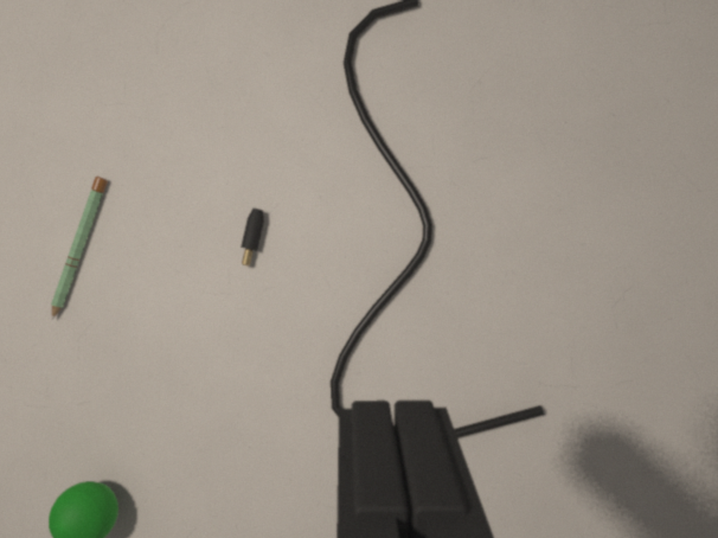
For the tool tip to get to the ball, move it 169 millimetres left, 156 millimetres down and 143 millimetres forward.
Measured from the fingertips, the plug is 223 millimetres away.
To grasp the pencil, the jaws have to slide left.
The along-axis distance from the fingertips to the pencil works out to 233 millimetres.
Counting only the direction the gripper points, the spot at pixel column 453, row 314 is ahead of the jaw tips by 186 millimetres.
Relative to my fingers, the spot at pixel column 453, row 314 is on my right.
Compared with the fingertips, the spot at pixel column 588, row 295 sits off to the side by 134 millimetres right.
